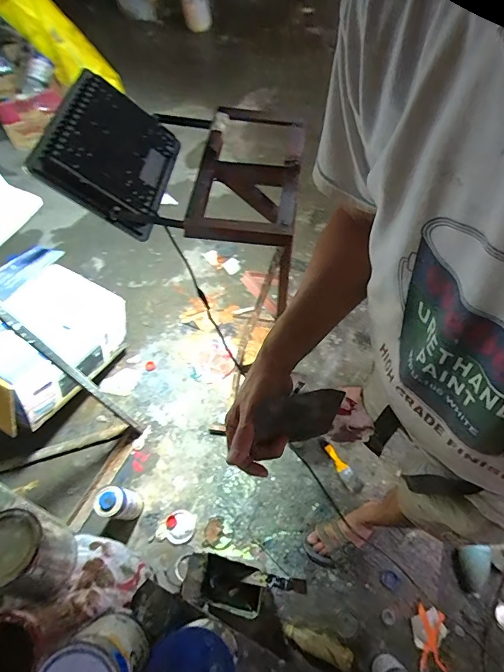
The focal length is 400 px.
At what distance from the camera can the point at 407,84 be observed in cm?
24.3

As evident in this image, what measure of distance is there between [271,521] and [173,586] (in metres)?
0.337

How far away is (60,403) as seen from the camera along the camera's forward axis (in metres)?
1.253

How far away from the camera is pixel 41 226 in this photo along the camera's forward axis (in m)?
1.709

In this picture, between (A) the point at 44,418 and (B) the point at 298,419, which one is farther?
(A) the point at 44,418

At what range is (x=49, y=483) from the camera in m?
1.328

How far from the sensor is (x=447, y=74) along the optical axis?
215 mm

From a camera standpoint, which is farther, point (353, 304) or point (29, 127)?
point (29, 127)

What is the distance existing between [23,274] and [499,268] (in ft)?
4.425

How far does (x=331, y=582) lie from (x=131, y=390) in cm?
90.8

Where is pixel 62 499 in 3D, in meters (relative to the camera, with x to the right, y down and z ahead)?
(-0.617, 0.532, 1.298)

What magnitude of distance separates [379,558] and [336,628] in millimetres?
219

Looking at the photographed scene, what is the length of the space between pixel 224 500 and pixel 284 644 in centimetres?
40.9

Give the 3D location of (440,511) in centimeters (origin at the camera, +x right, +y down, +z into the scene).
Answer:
(30.7, 28.7, 65.0)

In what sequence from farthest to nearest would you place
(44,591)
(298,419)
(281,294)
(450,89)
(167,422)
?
(167,422), (281,294), (44,591), (298,419), (450,89)

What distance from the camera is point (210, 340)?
1.547m

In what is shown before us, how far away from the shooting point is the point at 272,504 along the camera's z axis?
126.7 centimetres

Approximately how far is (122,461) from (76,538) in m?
0.756

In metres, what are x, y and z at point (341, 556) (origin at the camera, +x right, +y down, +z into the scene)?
(0.262, 0.648, 1.170)

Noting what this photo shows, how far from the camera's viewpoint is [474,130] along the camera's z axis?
21.2cm

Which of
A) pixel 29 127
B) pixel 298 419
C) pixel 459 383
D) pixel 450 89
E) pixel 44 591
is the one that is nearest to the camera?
pixel 450 89

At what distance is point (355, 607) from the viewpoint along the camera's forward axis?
3.626ft

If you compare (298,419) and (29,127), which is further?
(29,127)
